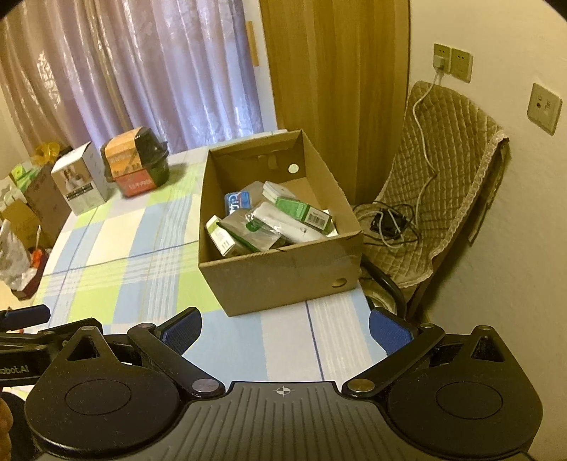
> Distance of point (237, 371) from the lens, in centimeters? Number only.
34.4
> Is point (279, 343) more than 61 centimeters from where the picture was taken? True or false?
False
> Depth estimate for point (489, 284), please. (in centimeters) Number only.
61.3
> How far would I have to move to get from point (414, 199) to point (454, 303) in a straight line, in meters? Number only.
0.411
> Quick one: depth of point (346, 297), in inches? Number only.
15.9
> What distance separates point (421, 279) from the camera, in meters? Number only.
0.772
